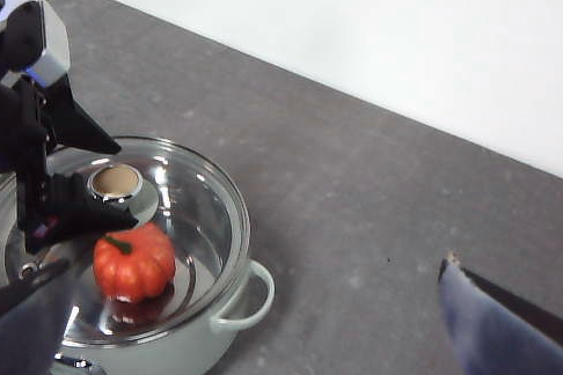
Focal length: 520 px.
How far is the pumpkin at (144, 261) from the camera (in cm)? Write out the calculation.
Actual size ≈ 7.7 cm
Edge pixels: (94, 275), (173, 254)
Size in pixels = √((173 - 94)² + (275 - 254)²) = 82 px
Distance = focal length · actual size / size in pixels = 520 · 7.7 / 82 = 48.8 cm
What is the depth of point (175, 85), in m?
0.87
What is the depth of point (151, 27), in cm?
99.7
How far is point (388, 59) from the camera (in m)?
0.82
